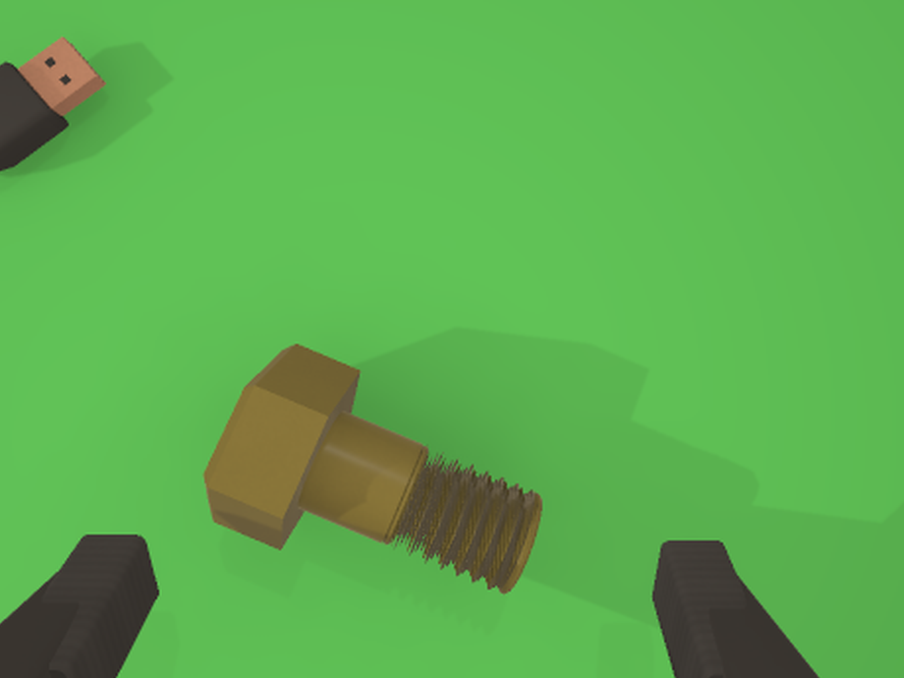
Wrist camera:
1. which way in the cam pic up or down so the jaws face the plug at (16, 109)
up
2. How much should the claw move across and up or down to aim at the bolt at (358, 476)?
1 centimetre left / 1 centimetre up
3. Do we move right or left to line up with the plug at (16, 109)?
left
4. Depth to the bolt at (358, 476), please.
about 12 centimetres
